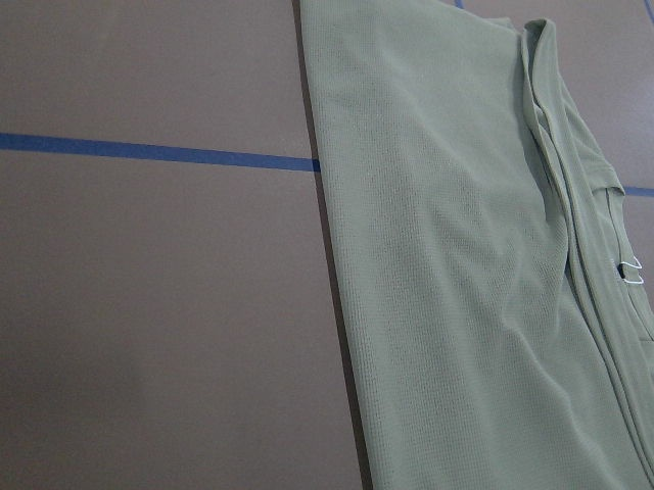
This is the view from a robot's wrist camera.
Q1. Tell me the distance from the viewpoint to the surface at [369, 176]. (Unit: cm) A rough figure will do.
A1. approx. 35 cm

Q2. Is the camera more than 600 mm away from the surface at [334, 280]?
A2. no

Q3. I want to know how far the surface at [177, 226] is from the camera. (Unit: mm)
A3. approx. 281 mm

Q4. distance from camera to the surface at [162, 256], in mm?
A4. approx. 272 mm

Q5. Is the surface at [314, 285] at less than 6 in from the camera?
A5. no

